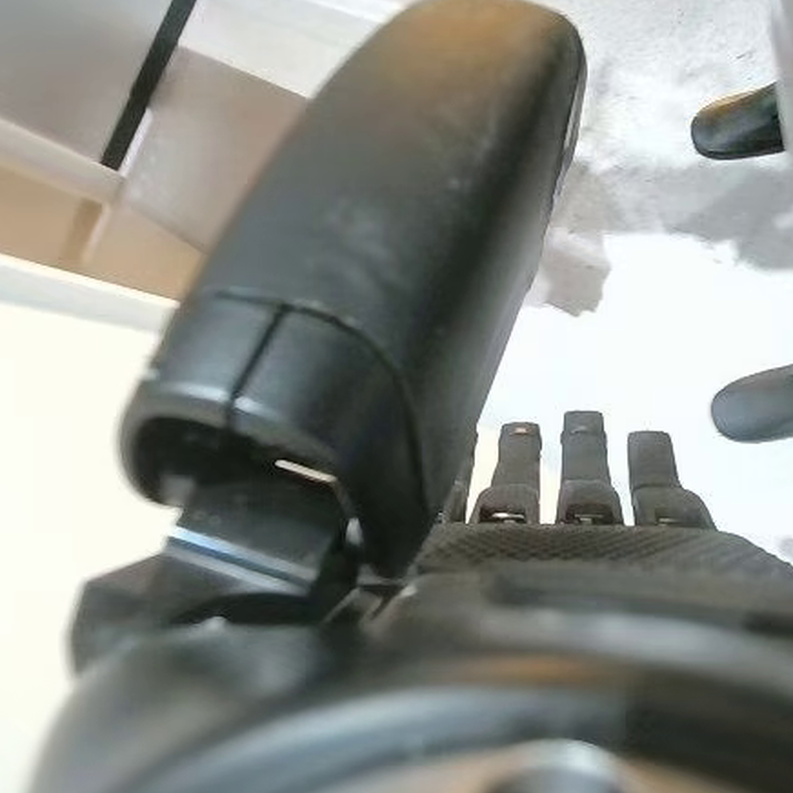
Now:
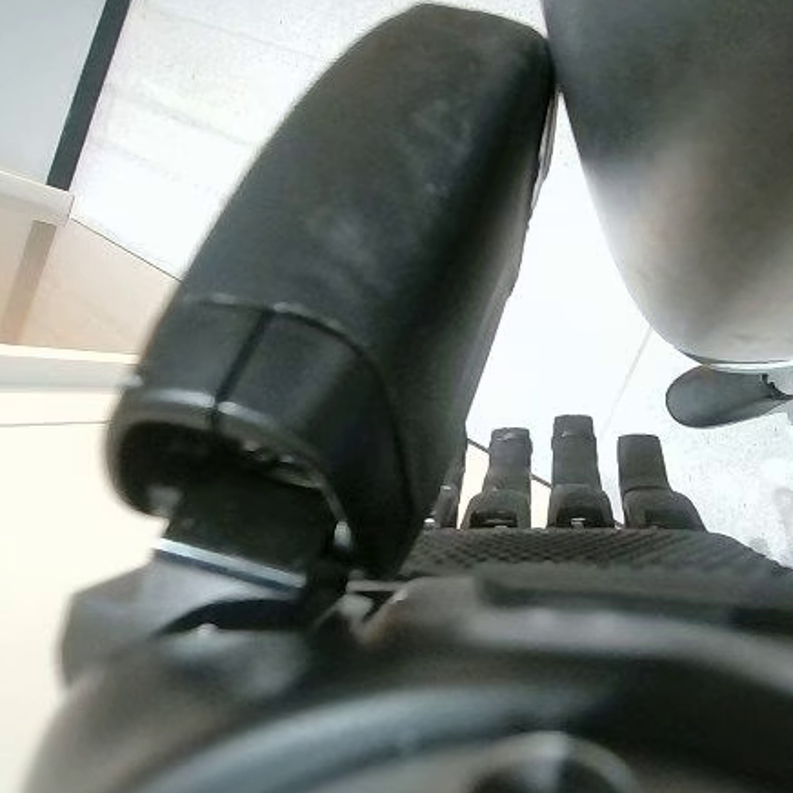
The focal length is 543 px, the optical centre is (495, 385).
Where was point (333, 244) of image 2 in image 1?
moved
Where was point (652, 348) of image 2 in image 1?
[695, 354]
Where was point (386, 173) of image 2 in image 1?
moved
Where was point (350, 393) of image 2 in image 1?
on the gripper
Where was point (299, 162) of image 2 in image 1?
on the gripper
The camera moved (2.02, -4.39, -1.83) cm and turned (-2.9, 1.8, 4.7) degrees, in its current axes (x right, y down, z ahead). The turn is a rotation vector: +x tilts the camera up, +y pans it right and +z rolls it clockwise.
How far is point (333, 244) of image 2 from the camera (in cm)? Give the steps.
Same point in image 1: it moved, so can't triangulate
Estimated depth ≈ 5.4 cm
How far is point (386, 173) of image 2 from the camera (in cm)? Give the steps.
Same point in image 1: it moved, so can't triangulate
Estimated depth ≈ 5.8 cm
